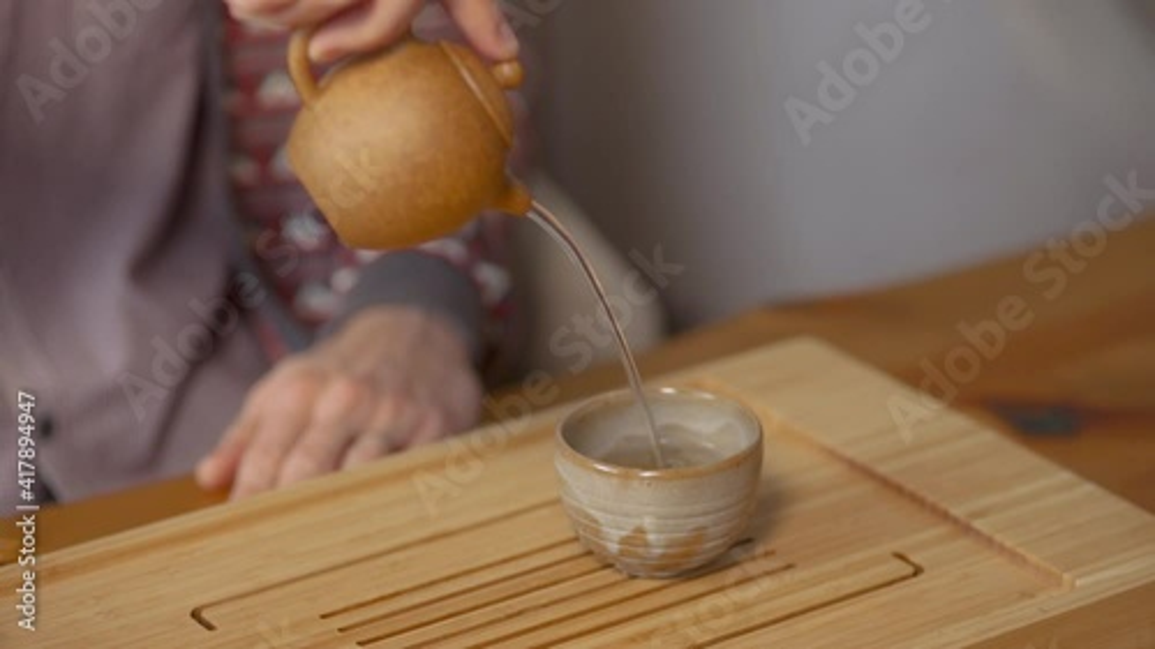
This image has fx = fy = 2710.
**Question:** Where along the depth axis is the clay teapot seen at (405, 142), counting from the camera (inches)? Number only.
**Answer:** 37.8

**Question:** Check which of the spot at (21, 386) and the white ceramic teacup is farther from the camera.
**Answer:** spot at (21, 386)

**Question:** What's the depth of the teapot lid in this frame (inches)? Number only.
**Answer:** 38.6

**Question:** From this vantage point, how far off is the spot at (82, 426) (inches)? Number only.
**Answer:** 50.2

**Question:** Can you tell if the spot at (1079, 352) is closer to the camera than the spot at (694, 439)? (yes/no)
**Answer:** No.

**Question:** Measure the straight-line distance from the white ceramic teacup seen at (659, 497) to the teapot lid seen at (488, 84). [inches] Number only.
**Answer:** 6.4

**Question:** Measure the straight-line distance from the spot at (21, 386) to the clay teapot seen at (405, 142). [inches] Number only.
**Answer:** 14.6

